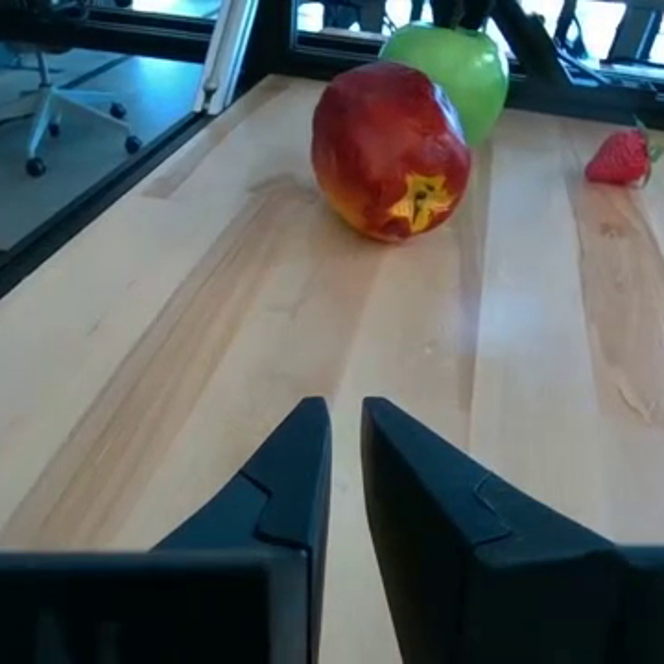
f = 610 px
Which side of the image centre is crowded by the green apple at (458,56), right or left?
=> right
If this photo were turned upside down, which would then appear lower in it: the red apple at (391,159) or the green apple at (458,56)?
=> the green apple
